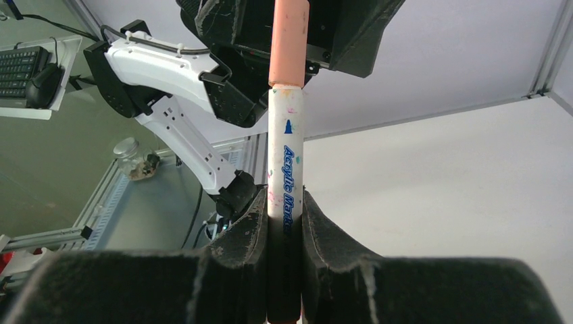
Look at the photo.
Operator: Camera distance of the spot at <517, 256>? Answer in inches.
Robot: The spot at <517, 256> sits about 18.9 inches away.
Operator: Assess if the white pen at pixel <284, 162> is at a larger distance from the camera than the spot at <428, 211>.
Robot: No.
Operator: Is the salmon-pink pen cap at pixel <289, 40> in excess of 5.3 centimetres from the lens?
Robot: Yes.
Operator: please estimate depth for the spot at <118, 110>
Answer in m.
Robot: It's about 0.448 metres away.
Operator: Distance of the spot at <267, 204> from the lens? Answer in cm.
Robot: It's roughly 10.9 centimetres from the lens.
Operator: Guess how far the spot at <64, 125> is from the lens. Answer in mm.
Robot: Close to 1414 millimetres.
